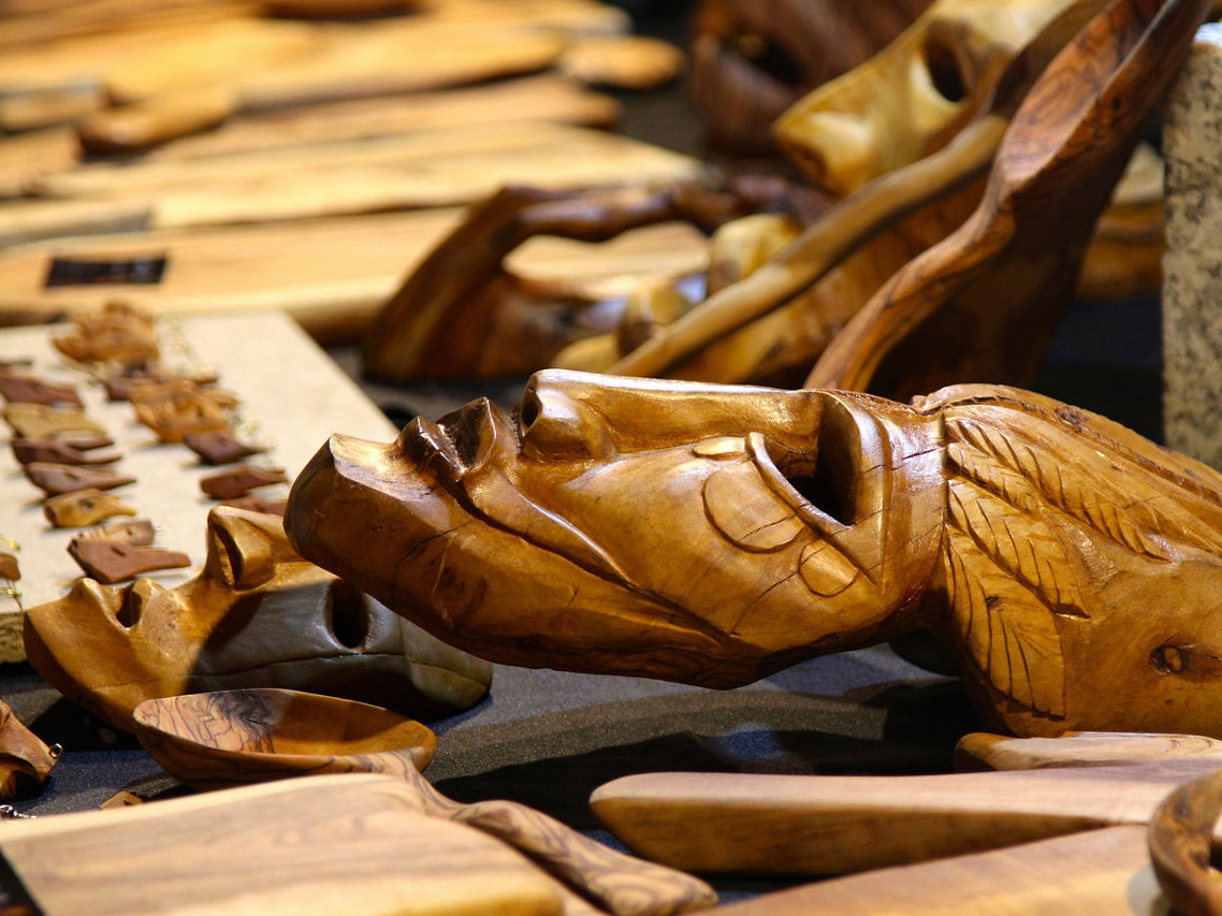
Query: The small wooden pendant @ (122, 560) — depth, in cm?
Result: 75.5 centimeters
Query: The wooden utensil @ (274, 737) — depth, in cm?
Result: 65.2 centimeters
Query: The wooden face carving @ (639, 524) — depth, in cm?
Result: 61.8 centimeters
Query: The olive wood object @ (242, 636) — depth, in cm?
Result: 68.6 centimeters
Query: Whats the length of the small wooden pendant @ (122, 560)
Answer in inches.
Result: 1.7 inches
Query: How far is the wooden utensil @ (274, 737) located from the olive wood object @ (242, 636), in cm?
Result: 4.7 centimeters
